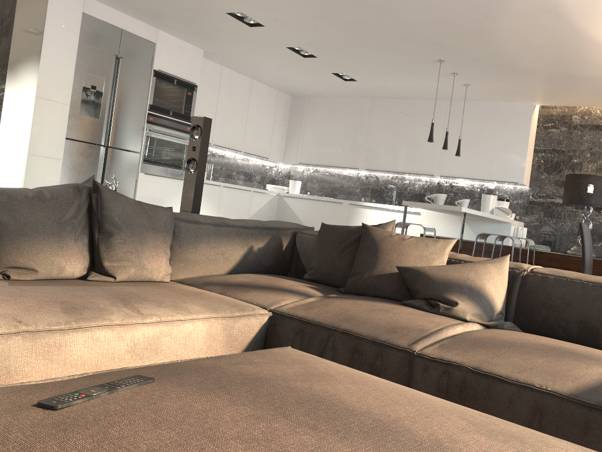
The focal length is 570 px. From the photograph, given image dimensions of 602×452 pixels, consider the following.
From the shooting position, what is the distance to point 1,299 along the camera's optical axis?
1758 millimetres

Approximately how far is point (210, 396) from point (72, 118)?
16.8 ft

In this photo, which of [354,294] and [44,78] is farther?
[44,78]

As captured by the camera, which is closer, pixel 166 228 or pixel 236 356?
pixel 236 356

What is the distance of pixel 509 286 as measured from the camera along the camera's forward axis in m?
2.39

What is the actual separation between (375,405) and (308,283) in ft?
5.43

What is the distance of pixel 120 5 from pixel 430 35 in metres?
2.97

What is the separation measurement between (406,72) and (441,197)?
5.47ft

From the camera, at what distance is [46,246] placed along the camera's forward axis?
6.98ft

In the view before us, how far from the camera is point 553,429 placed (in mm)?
1467

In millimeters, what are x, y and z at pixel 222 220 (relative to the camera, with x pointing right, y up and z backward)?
(-407, 31, -3053)

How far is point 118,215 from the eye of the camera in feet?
7.54

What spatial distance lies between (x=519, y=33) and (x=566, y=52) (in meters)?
0.60

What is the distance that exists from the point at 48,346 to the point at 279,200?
679 cm

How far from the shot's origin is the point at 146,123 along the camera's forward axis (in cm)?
629

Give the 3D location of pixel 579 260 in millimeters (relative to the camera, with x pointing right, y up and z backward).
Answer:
(3123, -389, -6086)

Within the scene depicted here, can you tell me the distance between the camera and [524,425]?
1.52m

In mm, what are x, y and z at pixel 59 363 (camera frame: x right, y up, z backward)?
(-658, -376, -1661)

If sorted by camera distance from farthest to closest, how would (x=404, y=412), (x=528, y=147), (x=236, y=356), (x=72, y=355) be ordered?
(x=528, y=147) > (x=72, y=355) > (x=236, y=356) > (x=404, y=412)

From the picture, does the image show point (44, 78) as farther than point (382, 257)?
Yes

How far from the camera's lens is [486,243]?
666cm

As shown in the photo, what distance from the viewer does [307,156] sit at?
28.1ft

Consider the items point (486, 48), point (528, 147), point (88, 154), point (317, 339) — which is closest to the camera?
point (317, 339)
